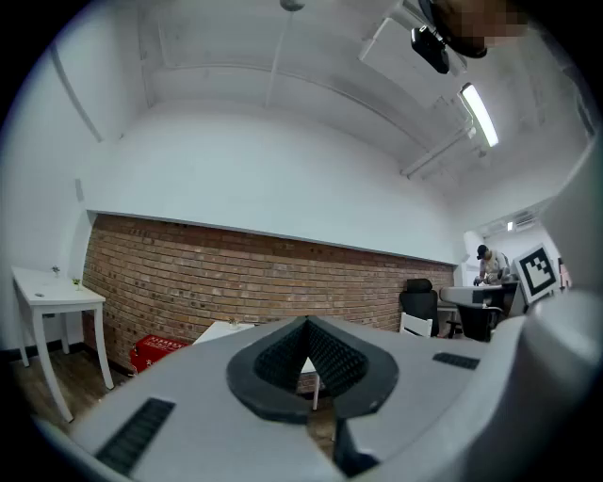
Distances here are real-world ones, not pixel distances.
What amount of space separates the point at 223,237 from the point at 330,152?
4.479 feet

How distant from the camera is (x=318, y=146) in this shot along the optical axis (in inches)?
53.73

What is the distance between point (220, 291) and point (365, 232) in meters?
1.305

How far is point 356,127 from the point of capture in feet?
5.018

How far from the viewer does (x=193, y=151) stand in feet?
3.063

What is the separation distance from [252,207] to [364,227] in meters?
0.990

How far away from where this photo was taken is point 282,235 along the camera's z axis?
103.2cm

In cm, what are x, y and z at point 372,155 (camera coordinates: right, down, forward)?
(94.7, -119.3, 165.7)

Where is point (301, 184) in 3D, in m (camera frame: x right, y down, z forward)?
(-0.013, -0.496, 1.169)

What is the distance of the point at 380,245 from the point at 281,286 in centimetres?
100.0

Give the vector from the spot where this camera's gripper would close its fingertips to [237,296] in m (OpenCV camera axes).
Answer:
(-0.483, 0.336, 0.830)

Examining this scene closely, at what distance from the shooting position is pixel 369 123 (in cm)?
144.9

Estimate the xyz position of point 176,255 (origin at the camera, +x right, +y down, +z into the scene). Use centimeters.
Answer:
(-95.7, 9.9, 86.1)

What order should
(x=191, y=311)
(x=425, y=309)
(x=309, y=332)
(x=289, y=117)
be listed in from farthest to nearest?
(x=289, y=117) → (x=425, y=309) → (x=191, y=311) → (x=309, y=332)

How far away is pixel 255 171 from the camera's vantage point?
1067mm

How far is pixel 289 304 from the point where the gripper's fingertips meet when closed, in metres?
1.027

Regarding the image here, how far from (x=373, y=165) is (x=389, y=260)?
3.985ft

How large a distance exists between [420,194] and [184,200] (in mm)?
3008

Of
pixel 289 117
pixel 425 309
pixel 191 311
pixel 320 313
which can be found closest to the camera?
pixel 191 311

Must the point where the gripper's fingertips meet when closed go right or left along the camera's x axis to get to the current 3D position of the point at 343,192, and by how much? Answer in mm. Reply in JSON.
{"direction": "right", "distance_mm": 376}

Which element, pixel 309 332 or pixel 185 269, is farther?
pixel 185 269

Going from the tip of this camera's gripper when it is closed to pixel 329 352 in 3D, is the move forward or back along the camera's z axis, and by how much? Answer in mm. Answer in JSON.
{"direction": "back", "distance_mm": 36}

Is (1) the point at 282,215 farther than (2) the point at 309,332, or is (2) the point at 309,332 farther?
(1) the point at 282,215

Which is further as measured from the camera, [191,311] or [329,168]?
[329,168]

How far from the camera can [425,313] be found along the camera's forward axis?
3.900 ft

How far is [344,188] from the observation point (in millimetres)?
1311

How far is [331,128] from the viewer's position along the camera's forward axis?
153.8 cm
